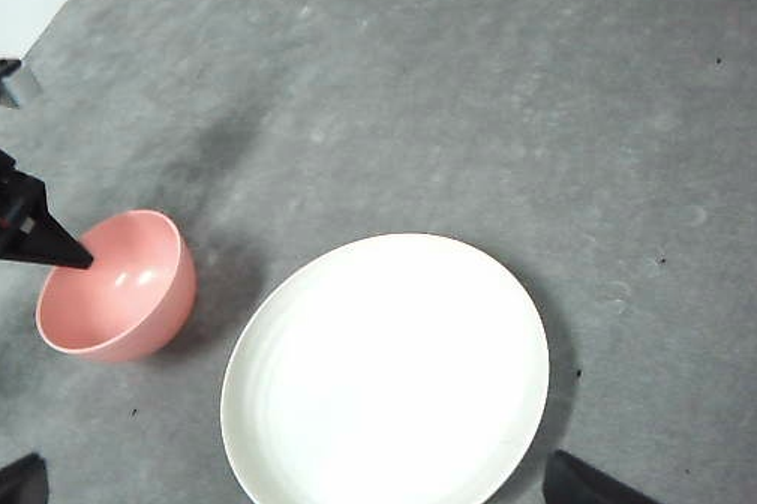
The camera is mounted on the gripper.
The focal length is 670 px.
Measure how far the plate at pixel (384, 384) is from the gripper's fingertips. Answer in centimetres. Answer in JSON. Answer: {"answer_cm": 29.7}
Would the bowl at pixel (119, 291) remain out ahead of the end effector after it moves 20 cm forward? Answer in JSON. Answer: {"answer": true}
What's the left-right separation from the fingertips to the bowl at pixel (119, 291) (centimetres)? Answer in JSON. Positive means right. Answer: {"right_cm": -14.1}
